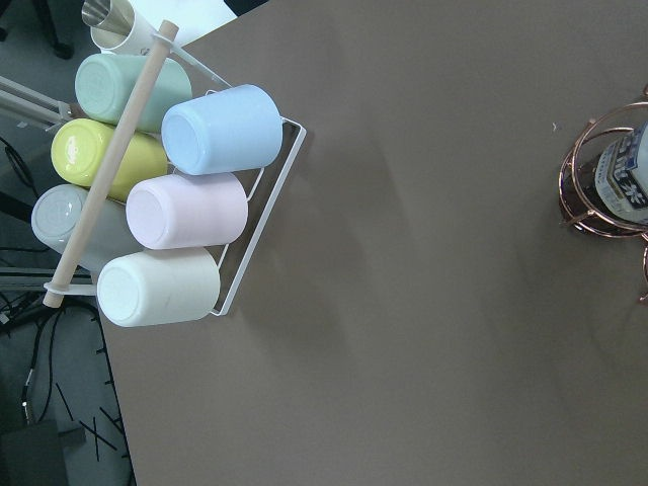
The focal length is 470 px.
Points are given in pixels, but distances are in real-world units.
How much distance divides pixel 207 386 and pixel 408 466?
23.5cm

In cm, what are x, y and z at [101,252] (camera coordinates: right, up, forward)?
(-20.7, -0.6, 43.7)

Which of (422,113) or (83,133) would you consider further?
(422,113)

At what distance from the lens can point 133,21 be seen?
0.637 m

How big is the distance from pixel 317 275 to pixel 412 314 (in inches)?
4.25

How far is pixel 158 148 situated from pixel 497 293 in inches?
14.11

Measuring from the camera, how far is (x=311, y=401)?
1.621 feet

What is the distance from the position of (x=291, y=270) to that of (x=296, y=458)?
19.7 centimetres

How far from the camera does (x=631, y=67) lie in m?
0.425

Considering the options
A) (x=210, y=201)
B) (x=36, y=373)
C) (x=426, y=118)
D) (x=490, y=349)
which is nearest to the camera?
(x=210, y=201)

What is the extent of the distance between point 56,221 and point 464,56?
1.362 feet

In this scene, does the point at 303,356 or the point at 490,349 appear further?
the point at 303,356

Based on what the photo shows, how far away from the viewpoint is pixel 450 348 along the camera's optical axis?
45.4 cm

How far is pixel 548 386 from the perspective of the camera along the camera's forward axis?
42.4cm

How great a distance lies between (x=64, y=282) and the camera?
38.8 centimetres

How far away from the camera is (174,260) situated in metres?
0.408

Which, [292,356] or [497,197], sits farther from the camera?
[292,356]

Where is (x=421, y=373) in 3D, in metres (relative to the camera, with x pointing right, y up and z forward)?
(0.095, -0.125, 0.461)

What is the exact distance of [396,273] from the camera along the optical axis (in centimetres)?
47.7

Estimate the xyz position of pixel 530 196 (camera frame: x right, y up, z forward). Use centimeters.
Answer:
(19.3, 4.6, 44.3)

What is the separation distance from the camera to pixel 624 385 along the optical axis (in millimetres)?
406

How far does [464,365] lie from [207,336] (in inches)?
11.15

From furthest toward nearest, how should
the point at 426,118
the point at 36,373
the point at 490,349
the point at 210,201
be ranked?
1. the point at 36,373
2. the point at 426,118
3. the point at 490,349
4. the point at 210,201
